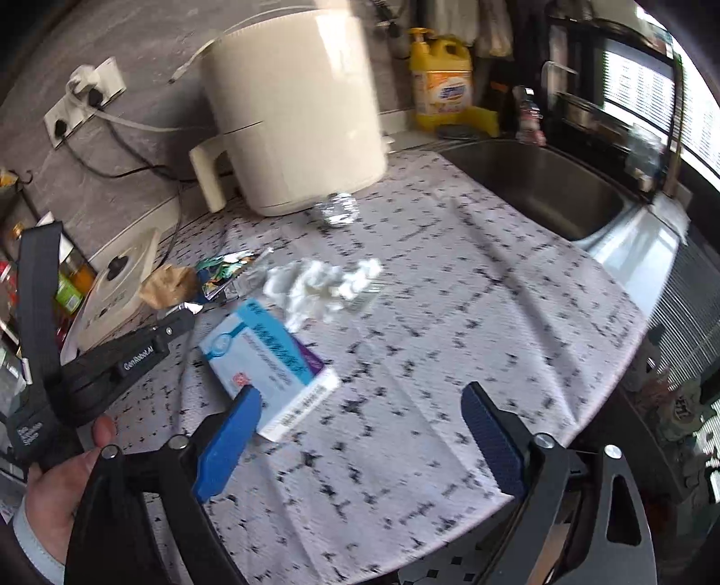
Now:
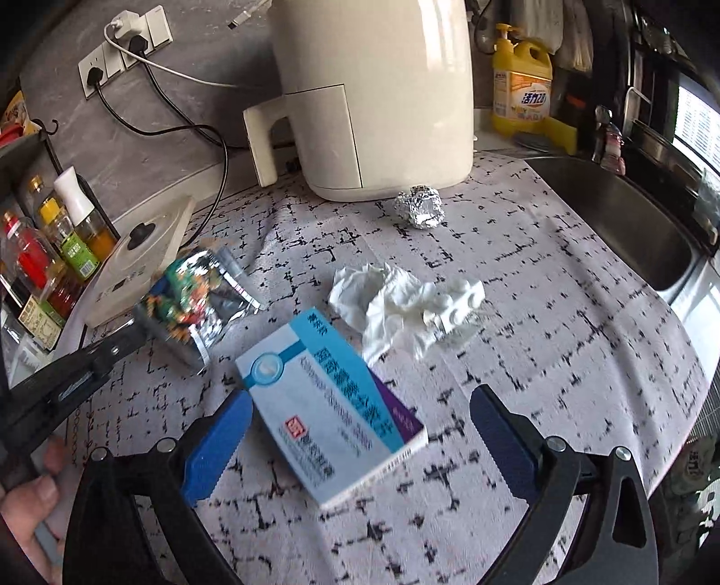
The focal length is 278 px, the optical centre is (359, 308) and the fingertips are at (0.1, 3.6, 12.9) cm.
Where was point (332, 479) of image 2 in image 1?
[267, 410]
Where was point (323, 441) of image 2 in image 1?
[259, 385]
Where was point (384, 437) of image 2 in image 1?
[300, 376]
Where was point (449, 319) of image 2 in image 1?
[350, 289]
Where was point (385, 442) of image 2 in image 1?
[300, 379]
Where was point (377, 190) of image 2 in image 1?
[303, 201]
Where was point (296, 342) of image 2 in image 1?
[240, 323]
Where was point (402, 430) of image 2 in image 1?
[313, 369]
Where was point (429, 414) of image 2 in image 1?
[341, 363]
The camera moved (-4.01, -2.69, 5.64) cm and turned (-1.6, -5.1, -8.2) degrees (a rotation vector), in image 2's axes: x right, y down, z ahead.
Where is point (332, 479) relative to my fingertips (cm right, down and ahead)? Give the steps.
Match in image 1: (267, 410)
Lens distortion: too large to triangulate
Depth by eye ≈ 11.1 cm
Right of the camera ≈ -1.2 cm
Down from the camera ≈ 8.0 cm
From the fingertips = (right, down, depth) - fingertips = (-1.2, 8.0, 11.1) - (0.1, 3.6, 12.9) = (-1.3, 4.4, -1.8) cm
Would the fingertips close on that exact spot? no
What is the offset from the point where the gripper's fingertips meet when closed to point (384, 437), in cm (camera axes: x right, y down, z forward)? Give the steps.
Match in image 1: (300, 376)
Lens distortion: too large to triangulate
Depth by eye ≈ 11.9 cm
Right of the camera ≈ 1.2 cm
Down from the camera ≈ 6.0 cm
From the fingertips = (right, down, depth) - fingertips = (1.2, 6.0, 11.9) - (0.1, 3.6, 12.9) = (1.1, 2.4, -1.0) cm
Would the fingertips close on that exact spot? no
